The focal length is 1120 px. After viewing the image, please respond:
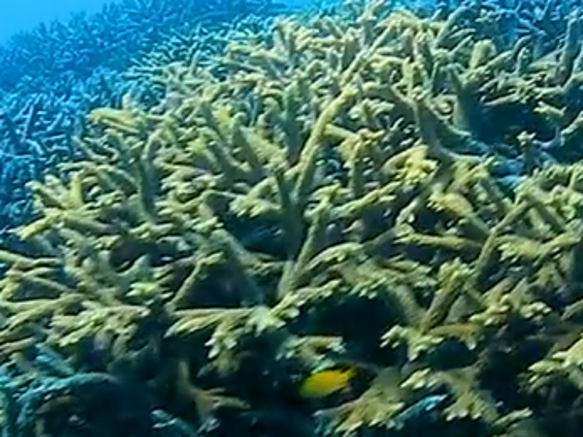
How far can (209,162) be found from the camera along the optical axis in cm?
479

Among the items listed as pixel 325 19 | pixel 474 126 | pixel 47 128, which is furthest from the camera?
pixel 47 128

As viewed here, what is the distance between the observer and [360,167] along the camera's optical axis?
4550mm

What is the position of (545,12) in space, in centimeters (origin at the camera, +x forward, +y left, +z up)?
(764, -174, 141)

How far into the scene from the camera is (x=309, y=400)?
4137 mm

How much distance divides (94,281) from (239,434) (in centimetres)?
90

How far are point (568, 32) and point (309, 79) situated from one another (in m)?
1.54

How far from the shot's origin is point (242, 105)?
5681 mm

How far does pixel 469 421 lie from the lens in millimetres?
3949

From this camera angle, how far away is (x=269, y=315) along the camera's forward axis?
4.05 metres

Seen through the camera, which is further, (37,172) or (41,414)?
(37,172)

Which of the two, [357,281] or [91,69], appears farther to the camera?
[91,69]

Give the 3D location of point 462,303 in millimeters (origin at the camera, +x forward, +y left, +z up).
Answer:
(4062, -625, -309)

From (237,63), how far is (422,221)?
2.53m

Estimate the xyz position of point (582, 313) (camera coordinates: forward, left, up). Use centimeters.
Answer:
(407, -107, -35)

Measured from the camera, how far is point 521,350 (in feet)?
13.4

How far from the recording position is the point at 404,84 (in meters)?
5.17

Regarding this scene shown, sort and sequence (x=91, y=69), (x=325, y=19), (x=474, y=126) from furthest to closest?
(x=91, y=69), (x=325, y=19), (x=474, y=126)

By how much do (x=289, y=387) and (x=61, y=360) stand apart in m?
0.91

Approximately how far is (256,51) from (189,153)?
1684 mm

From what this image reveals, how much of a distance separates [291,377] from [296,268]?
41 cm

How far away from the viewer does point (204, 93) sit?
5.88m

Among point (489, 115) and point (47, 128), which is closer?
point (489, 115)
